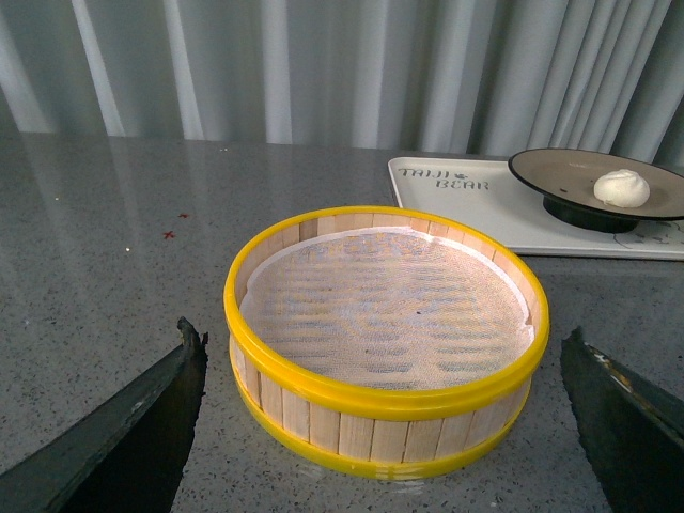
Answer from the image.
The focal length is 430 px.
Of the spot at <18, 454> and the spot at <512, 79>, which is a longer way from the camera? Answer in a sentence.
Measured from the camera, the farther of the spot at <18, 454> and the spot at <512, 79> is the spot at <512, 79>.
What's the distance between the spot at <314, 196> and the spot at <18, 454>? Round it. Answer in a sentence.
The direct distance between the spot at <314, 196> and the spot at <18, 454> works out to 0.41 m.
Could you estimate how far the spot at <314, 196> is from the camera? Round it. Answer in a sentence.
The camera is separated from the spot at <314, 196> by 0.57 m.
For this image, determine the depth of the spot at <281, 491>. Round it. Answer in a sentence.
The range from the camera to the spot at <281, 491> is 0.23 m.
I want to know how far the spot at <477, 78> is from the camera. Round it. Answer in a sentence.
The estimated depth of the spot at <477, 78> from the camera is 0.69 m.
